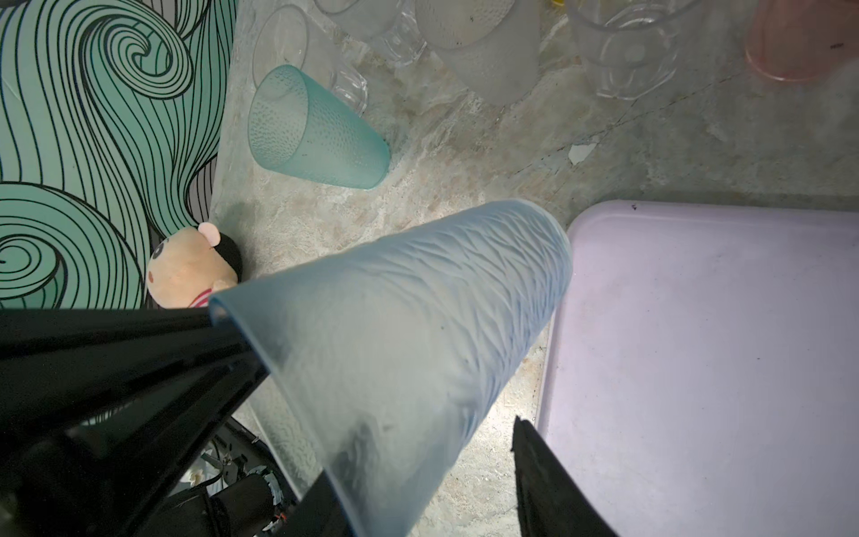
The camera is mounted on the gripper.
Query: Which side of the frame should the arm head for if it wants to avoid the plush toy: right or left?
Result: right
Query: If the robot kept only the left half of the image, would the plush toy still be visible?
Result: yes
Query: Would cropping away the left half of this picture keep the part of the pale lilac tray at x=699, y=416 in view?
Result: yes
